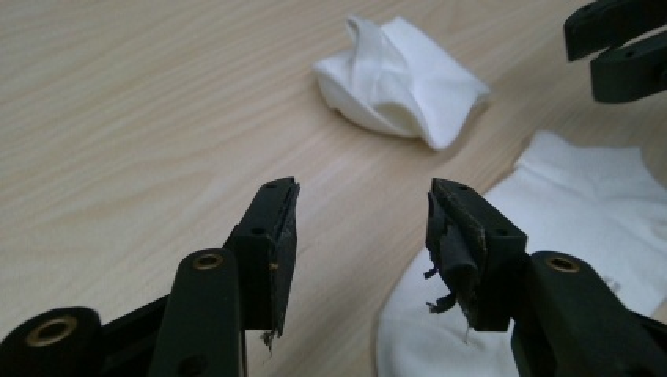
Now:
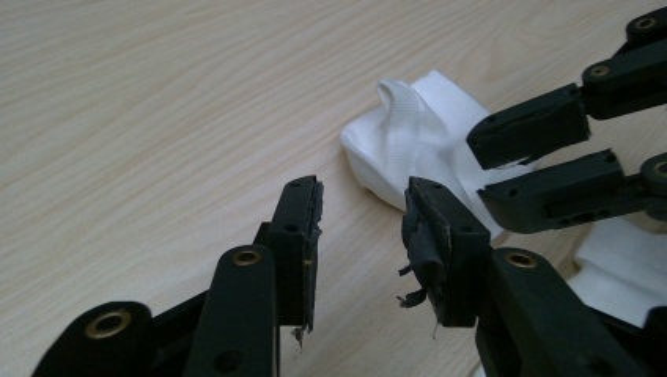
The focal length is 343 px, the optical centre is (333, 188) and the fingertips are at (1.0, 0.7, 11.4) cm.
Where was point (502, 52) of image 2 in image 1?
[464, 10]
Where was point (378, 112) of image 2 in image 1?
[347, 52]
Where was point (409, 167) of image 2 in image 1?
[372, 86]
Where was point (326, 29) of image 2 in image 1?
out of view
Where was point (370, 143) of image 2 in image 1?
[339, 74]
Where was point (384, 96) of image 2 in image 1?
[351, 31]
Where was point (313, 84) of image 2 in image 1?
[290, 30]
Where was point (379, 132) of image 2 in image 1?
[348, 66]
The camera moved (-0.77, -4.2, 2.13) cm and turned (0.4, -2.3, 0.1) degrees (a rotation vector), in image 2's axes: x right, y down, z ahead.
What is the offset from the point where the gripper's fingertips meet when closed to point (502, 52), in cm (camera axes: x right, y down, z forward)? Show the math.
Same point in image 1: (464, 10)
Lens distortion: small
Without the rotation = (464, 10) rotated by (-0.4, 2.3, -0.1) degrees = (479, 10)
Parallax in y = 10 - 52 = -42 px
Pixels from centre = 10 - 188 = -178 px
Depth = (focal length · move down - pixels from centre · move ahead) / parallax = (343 · (-4.2) - (-178) · 2.13) / (-42) = (-1440.6 - (-379.14)) / (-42) = -1061.46 / (-42) = 25.3 cm
Right of the camera = (x - centre x) · depth / focal length = (502 - 333) · 25.3 / 343 = 12.5 cm
Down from the camera = (y - centre y) · depth / focal length = (52 - 188) · 25.3 / 343 = -10.0 cm
From the fingertips = (right, down, depth) - fingertips = (12.5, -10.0, 25.3) - (1.0, 0.7, 11.4) = (11.5, -10.7, 13.9) cm
Between the fingers? no
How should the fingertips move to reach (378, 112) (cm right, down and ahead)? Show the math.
Same point in image 1: (347, 52)
Lens distortion: small
Without the rotation = (347, 52) rotated by (-0.4, 2.3, -0.1) degrees = (361, 54)
Parallax in y = 54 - 112 = -58 px
Pixels from centre = 54 - 188 = -134 px
Depth = (focal length · move down - pixels from centre · move ahead) / parallax = (343 · (-4.2) - (-134) · 2.13) / (-58) = (-1440.6 - (-285.42)) / (-58) = -1155.18 / (-58) = 19.9 cm
Right of the camera = (x - centre x) · depth / focal length = (378 - 333) · 19.9 / 343 = 2.6 cm
Down from the camera = (y - centre y) · depth / focal length = (112 - 188) · 19.9 / 343 = -4.4 cm
From the fingertips = (right, down, depth) - fingertips = (2.6, -4.4, 19.9) - (1.0, 0.7, 11.4) = (1.6, -5.1, 8.5) cm
Between the fingers? no
